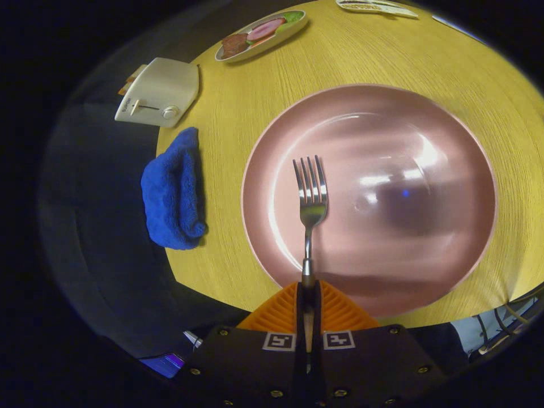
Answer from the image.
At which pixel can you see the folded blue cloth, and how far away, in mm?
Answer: x=172, y=192, 219 mm
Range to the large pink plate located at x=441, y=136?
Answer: 82 mm.
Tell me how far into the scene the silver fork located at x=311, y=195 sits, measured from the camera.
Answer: 150 mm.
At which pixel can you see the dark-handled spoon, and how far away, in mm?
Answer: Not found.
